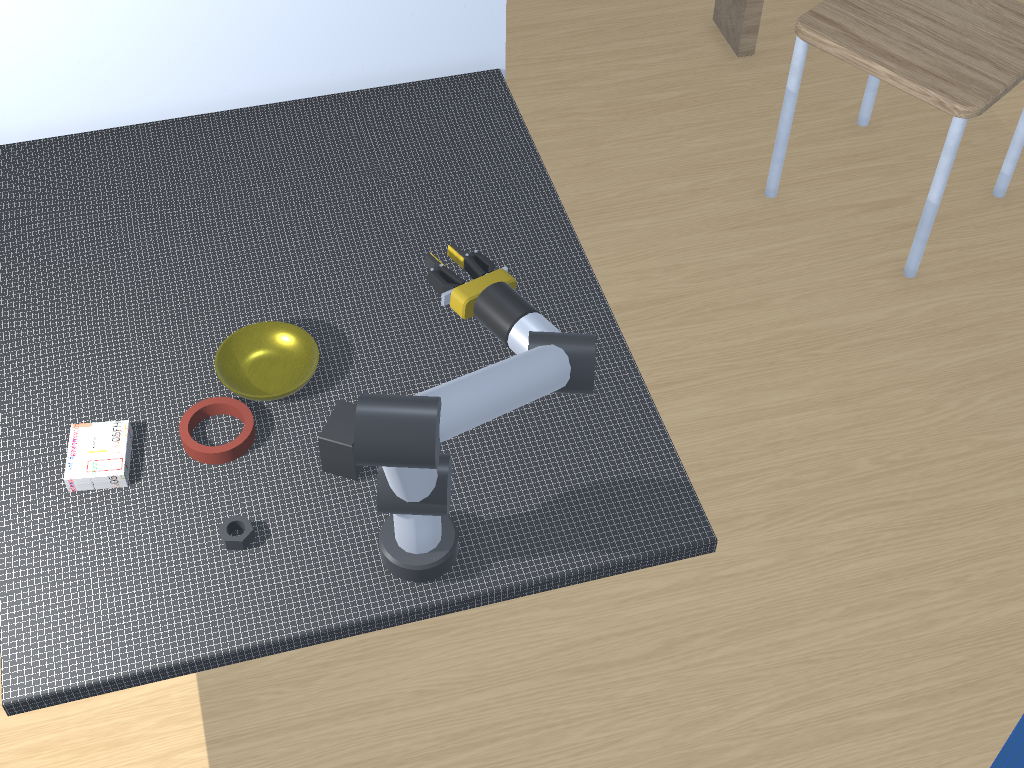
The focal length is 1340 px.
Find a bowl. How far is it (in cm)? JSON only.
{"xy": [266, 360], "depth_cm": 191.9}
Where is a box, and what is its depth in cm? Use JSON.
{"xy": [98, 455], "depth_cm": 177.0}
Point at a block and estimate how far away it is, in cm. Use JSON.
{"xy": [339, 442], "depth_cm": 173.2}
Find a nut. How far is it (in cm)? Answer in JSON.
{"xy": [234, 526], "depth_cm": 172.0}
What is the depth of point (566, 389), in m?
1.650
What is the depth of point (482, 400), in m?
1.470
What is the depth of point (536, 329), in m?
1.668
